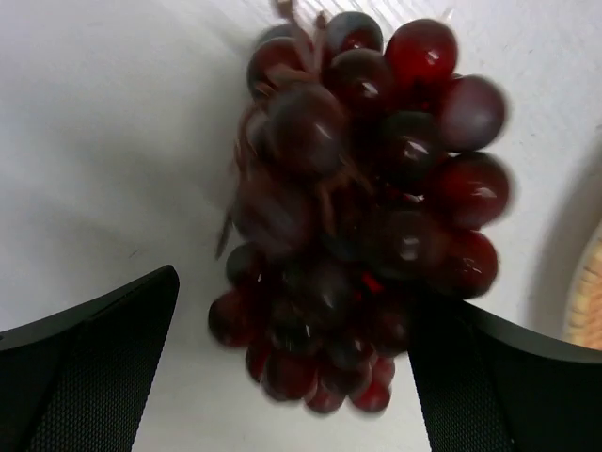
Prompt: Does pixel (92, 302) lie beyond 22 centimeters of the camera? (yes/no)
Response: No

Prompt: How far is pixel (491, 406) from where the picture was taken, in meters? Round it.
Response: 0.08 meters

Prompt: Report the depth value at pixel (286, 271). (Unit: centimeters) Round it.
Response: 10 centimeters

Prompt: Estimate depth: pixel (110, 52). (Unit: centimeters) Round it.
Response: 11 centimeters

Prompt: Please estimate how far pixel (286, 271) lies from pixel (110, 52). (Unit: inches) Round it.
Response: 3 inches

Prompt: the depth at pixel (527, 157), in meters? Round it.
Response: 0.15 meters

